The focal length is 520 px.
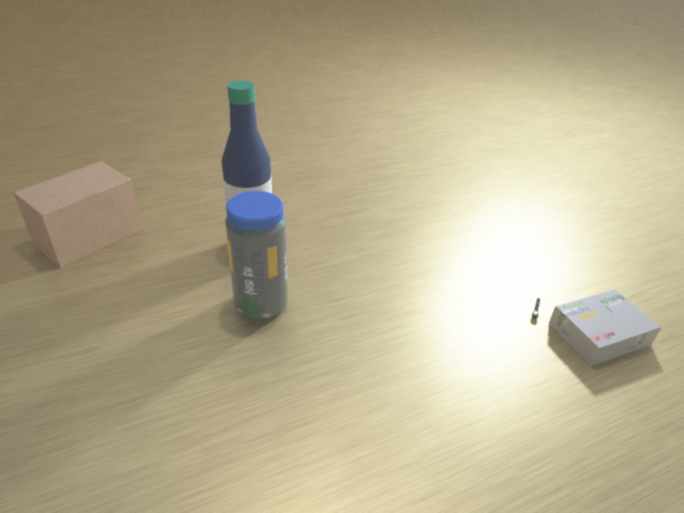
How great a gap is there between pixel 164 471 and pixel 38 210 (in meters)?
0.36

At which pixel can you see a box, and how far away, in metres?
(79, 212), 0.663 metres

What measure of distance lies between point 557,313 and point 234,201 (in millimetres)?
396

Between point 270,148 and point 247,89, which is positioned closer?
point 247,89

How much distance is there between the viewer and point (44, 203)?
2.111ft

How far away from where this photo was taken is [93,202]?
2.202 feet

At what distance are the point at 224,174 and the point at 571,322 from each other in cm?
44.6

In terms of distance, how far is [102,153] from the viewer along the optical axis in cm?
92.8

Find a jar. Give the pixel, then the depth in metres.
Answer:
(257,253), 0.553 metres

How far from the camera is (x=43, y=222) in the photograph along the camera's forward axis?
63.6 cm

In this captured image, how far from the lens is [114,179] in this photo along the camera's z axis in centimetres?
69.7

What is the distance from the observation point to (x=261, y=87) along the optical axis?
1221 millimetres

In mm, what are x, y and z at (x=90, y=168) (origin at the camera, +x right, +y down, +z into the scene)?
(-348, -122, 719)

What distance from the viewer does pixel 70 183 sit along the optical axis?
2.246 feet

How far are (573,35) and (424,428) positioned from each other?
167.4 cm

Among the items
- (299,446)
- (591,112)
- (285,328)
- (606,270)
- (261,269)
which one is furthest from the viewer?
(591,112)

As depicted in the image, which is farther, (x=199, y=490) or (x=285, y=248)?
(x=285, y=248)

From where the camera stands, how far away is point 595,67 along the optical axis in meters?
1.47

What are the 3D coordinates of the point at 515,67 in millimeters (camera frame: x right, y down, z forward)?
(480, -523, 1437)
